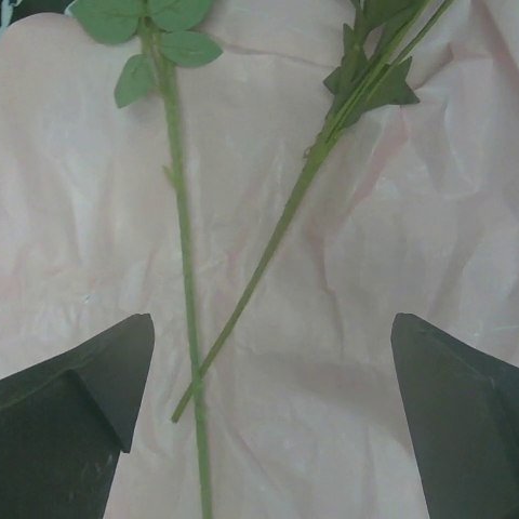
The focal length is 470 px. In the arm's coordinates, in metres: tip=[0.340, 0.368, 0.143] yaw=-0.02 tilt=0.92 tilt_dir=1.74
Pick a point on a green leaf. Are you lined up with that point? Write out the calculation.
Green leaf: pixel (189, 48)
Spot straight below the gripper: (319, 303)
Gap right in the picture ≈ -0.070 m
Gap up in the picture ≈ 0.144 m
Picture right, in the arm's axes = (cos(yaw), sin(yaw)) = (cos(-0.02), sin(-0.02)) = (1.000, -0.020)
Picture up, in the arm's axes = (-sin(yaw), cos(yaw)) = (0.020, 1.000)
Move = gap right * picture right + gap up * picture up = -0.070 * (1.000, -0.020) + 0.144 * (0.020, 1.000) = (-0.067, 0.145) m
New position = tip + move = (0.340, 0.368) + (-0.067, 0.145) = (0.273, 0.513) m
Length of the move = sqrt((-0.067)^2 + 0.145^2) = 0.160 m
Lined up (within 0.02 m)? 0.160 >= 0.02, so no
